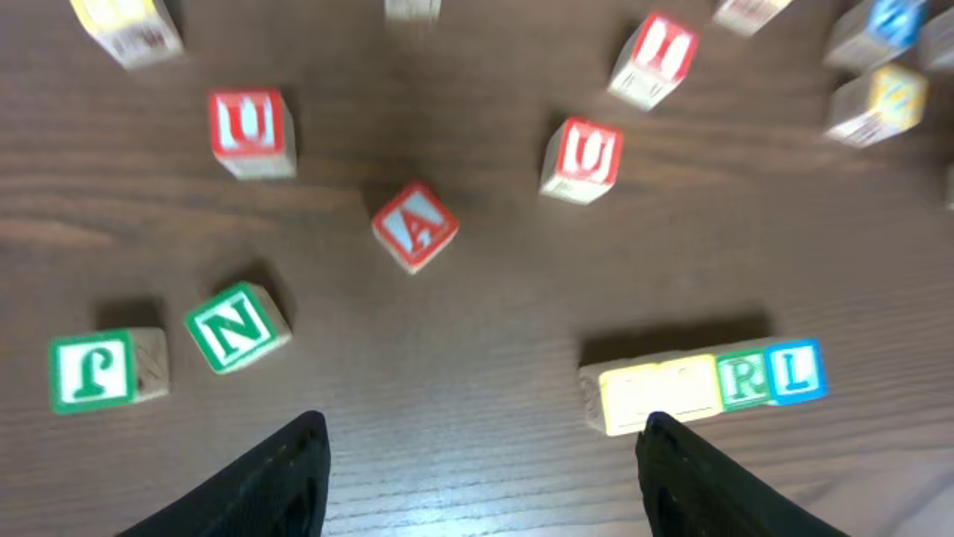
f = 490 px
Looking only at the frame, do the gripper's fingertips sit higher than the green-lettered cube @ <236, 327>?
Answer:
No.
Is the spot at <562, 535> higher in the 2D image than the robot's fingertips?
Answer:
No.
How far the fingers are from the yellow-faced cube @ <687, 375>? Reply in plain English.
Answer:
Something like 17.6cm.
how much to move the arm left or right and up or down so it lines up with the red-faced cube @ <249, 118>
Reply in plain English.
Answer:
10.2cm left and 3.8cm up should do it.
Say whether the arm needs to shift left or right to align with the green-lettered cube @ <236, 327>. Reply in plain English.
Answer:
Pretty sure it's left.
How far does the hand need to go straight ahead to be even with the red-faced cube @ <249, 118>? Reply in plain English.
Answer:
Roughly 15.1cm.
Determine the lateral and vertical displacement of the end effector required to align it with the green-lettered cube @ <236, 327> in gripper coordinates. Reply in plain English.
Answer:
It's 10.3cm left and 4.0cm down.
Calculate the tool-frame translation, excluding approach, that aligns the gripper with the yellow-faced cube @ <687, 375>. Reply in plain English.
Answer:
It's 10.3cm right and 7.9cm down.
